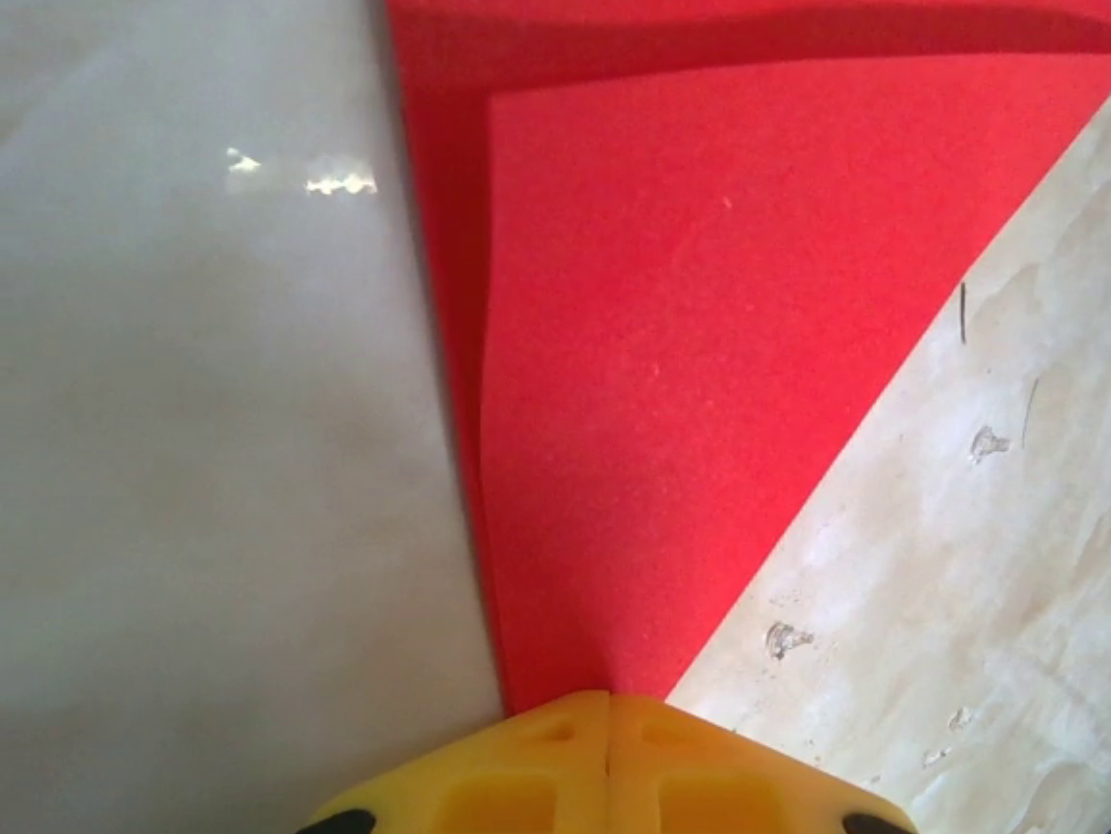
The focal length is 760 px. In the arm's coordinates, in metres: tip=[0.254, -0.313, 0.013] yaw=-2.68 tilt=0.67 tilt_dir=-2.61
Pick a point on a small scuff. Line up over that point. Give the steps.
Small scuff: at (783, 637)
Going straight down, the gripper lands at: (599, 722)
Error right in the image ≈ 0.033 m
Error up in the image ≈ -0.001 m
Image right, in the arm's axes = (cos(yaw), sin(yaw)) = (cos(-2.68), sin(-2.68)) = (-0.895, -0.445)
Image up, in the arm's axes = (-sin(yaw), cos(yaw)) = (0.445, -0.895)
Move = error right × image right + error up × image up = 0.033 × (-0.895, -0.445) + (-0.001) × (0.445, -0.895) = (-0.030, -0.014) m
New position = tip + move = (0.254, -0.313) + (-0.030, -0.014) = (0.224, -0.327) m
Length of the move = √((-0.030)² + (-0.014)²) = 0.033 m
Lined up before the move (within 0.02 m)? 0.033 ≥ 0.02, so no
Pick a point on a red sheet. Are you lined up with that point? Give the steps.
Red sheet: at (706, 204)
Going straight down, the gripper lands at: (599, 722)
Error right in the image ≈ 0.013 m
Error up in the image ≈ 0.062 m
Image right, in the arm's axes = (cos(yaw), sin(yaw)) = (cos(-2.68), sin(-2.68)) = (-0.895, -0.445)
Image up, in the arm's axes = (-sin(yaw), cos(yaw)) = (0.445, -0.895)
Move = error right × image right + error up × image up = 0.013 × (-0.895, -0.445) + 0.062 × (0.445, -0.895) = (0.016, -0.061) m
New position = tip + move = (0.254, -0.313) + (0.016, -0.061) = (0.270, -0.374) m
Length of the move = √(0.016² + (-0.061)²) = 0.063 m
Lined up (within 0.02 m)? 0.063 ≥ 0.02, so no
